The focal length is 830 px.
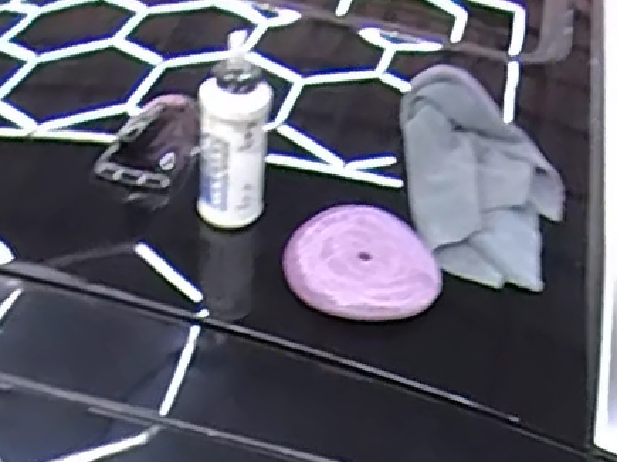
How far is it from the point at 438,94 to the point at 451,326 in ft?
1.025

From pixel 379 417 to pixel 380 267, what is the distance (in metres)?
0.144

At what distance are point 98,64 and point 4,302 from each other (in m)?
1.661

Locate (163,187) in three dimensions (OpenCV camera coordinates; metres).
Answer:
(-0.150, -0.045, 0.869)

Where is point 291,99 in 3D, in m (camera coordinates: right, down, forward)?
(-0.050, -0.388, 2.466)

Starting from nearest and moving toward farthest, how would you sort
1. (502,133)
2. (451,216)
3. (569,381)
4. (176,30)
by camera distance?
(569,381) → (451,216) → (502,133) → (176,30)

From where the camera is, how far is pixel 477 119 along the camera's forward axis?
956 mm

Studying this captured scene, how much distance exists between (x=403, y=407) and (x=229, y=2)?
2.271 m

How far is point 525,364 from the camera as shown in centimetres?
75.5

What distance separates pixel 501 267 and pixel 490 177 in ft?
0.366

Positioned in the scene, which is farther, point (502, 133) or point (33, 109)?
point (33, 109)

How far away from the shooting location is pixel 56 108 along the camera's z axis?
2.293m

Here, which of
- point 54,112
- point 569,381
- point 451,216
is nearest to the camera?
point 569,381

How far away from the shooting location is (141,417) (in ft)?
2.165

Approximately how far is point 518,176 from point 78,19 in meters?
1.671

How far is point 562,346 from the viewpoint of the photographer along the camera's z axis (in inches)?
30.63

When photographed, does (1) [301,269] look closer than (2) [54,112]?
Yes

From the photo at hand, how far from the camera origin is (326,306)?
2.490 ft

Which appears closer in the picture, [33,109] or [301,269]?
[301,269]

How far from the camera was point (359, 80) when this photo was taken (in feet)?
8.348

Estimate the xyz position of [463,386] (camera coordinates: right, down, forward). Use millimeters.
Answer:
(138, 139, 742)

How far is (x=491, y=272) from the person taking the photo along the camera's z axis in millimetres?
822

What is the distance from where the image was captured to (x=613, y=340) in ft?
2.564
